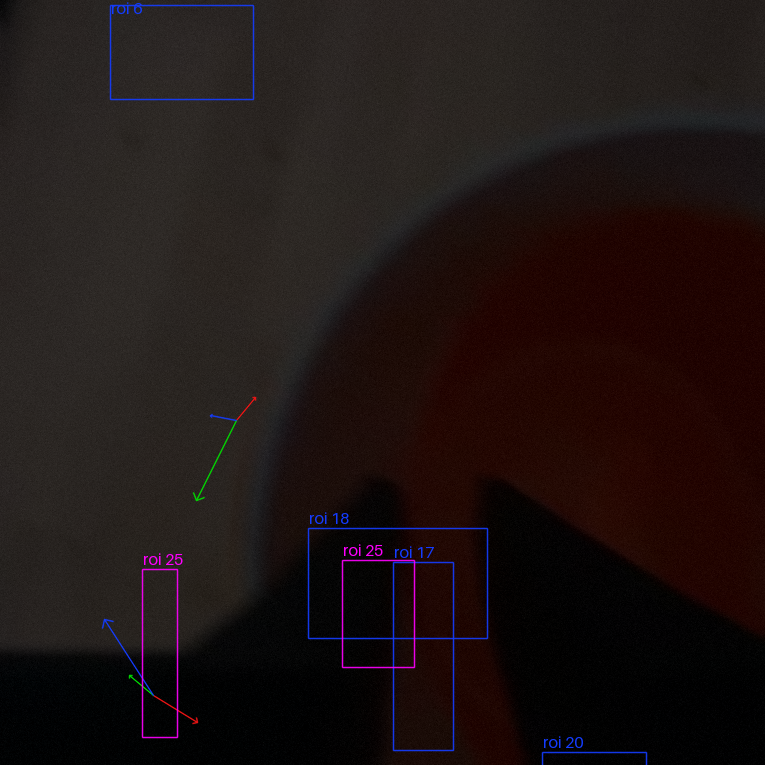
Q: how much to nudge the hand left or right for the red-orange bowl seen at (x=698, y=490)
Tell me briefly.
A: Estimate: 6.5 centimeters to the right.
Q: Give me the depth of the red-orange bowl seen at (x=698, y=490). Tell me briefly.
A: 16.4 centimeters, roughly.
